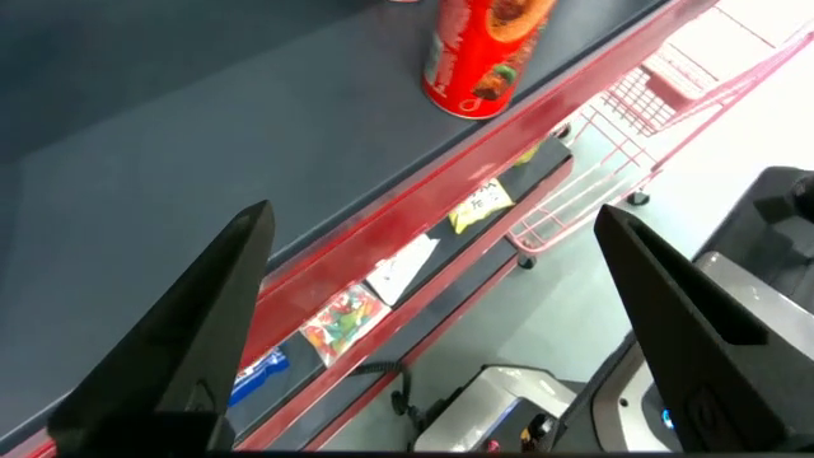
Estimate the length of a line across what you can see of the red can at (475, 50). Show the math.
Physical span ≈ 6.0 cm
Edges: (432, 40), (525, 62)
Span in pixels = √((525 - 432)² + (62 - 40)²) = 96 px
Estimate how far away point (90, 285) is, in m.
0.205
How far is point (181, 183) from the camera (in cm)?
23.8
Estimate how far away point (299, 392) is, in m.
0.571
